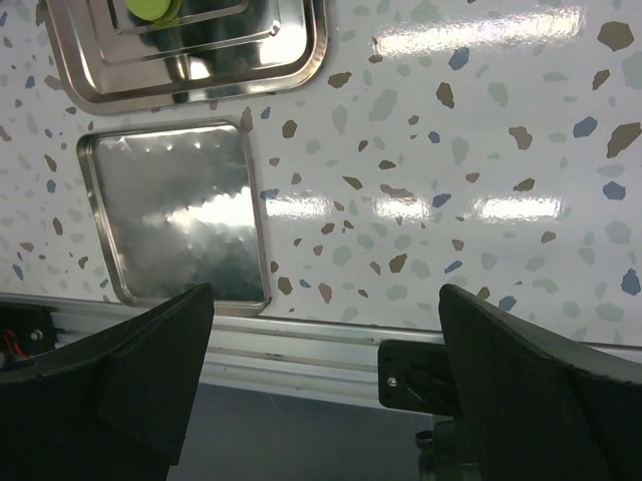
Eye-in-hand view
Input: How far do I shift left or right to line up with the tray near (201,60)? (Unit: centimeters)
Output: left by 10.8 centimeters
Input: Distance the end effector must still advance to come level with the flat steel lid near (176,210)? (Unit: centimeters)
Output: approx. 19.3 centimeters
Input: how far forward must the claw go to be level with the tray near (201,60)
(Unit: centimeters)
Output: approx. 25.2 centimeters
Input: The gripper must shift which way to line up with the flat steel lid near (176,210), left or right?
Output: left
